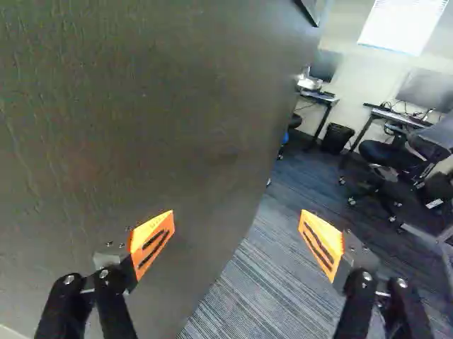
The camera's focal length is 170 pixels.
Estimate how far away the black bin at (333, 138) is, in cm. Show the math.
Physical size ≈ 31.0 cm
Edges: (325, 135), (345, 142)
Size in the image = √((345 - 325)² + (142 - 135)²) = 21 px
Depth = focal length · physical size / size in the image = 170 · 31.0 / 21 = 251.0 cm
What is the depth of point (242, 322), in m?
0.80
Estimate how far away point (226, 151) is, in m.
0.34
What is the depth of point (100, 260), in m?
0.11
